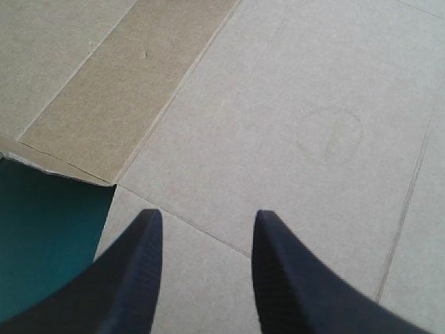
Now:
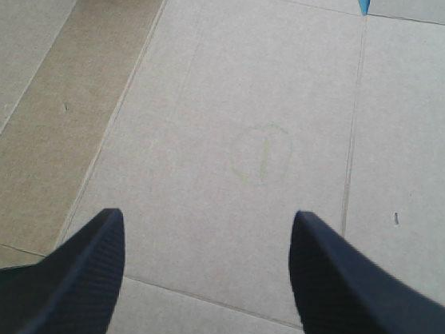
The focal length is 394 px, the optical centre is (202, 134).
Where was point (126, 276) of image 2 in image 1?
[180, 217]
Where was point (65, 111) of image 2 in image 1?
[145, 57]
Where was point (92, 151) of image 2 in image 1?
[164, 98]
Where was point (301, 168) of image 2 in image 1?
[368, 157]
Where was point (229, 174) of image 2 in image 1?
[294, 147]
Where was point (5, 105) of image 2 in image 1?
[91, 41]
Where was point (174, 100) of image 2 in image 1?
[251, 67]
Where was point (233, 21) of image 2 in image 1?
[323, 3]
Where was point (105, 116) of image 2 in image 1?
[181, 69]
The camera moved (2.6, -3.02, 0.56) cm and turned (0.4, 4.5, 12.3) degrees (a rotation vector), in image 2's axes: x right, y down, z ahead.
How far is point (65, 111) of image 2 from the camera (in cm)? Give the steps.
Match in image 1: (145, 57)
Lens distortion: small
Without the rotation = (145, 57) rotated by (-0.4, -4.5, -12.3) degrees = (98, 76)
Parallax in y = 76 - 111 = -35 px
Pixels from centre = 76 - 134 = -58 px
Depth = (focal length * move down - pixels from centre * move ahead) / parallax = (394 * (-3.02) - (-58) * 0.56) / (-35) = (-1189.88 - (-32.48)) / (-35) = -1157.4 / (-35) = 33.1 cm
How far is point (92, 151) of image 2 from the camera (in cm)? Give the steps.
Match in image 1: (164, 98)
Lens distortion: small
Without the rotation = (164, 98) rotated by (-0.4, -4.5, -12.3) degrees = (126, 113)
Parallax in y = 113 - 151 = -38 px
Pixels from centre = 113 - 134 = -21 px
Depth = (focal length * move down - pixels from centre * move ahead) / parallax = (394 * (-3.02) - (-21) * 0.56) / (-38) = (-1189.88 - (-11.76)) / (-38) = -1178.12 / (-38) = 31.0 cm
